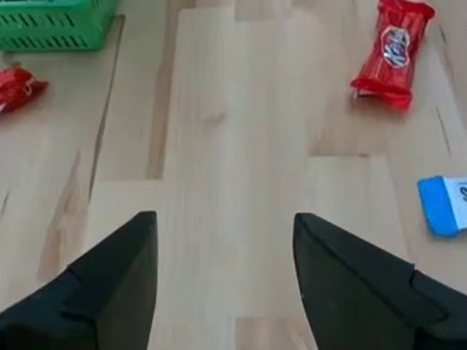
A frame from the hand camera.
Operator: For the red wrapper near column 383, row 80 to end up at the green basket near column 24, row 25, does it shift right or left?
Robot: left
Operator: Which way in the image, up or down, should the robot move the green basket near column 24, row 25 to put it at the red wrapper?
Robot: down
